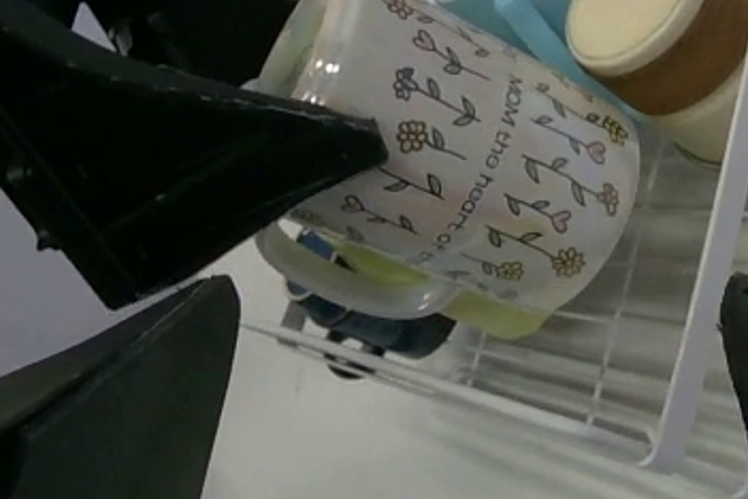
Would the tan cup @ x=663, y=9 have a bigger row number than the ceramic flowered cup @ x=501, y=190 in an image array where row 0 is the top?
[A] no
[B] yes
A
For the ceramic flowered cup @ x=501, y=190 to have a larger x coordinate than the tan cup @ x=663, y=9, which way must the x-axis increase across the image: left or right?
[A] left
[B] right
A
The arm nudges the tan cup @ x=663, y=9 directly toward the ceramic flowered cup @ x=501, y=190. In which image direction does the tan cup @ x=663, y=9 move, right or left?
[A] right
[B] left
B
